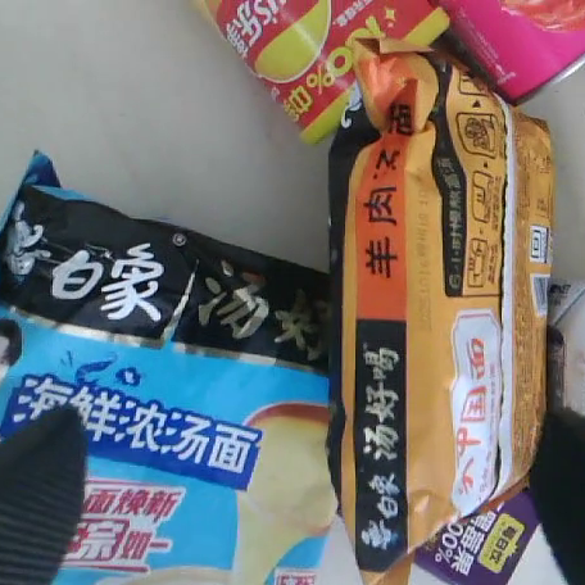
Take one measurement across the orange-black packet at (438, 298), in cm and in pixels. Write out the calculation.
Actual size ≈ 14.4 cm
Edges: (431, 539), (446, 58)
Size in the image = √((446 − 431)² + (539 − 58)²) = 481 px
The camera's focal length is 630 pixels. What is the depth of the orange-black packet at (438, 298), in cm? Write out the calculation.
Distance = focal length × actual size / size in the image = 630 × 14.4 / 481 = 18.9 cm
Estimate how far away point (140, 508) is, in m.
0.216
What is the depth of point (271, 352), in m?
0.229
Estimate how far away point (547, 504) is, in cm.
11.4
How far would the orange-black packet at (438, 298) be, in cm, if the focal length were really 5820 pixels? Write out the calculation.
Distance = focal length × actual size / size in the image = 5820 × 14.4 / 481 = 174.2 cm
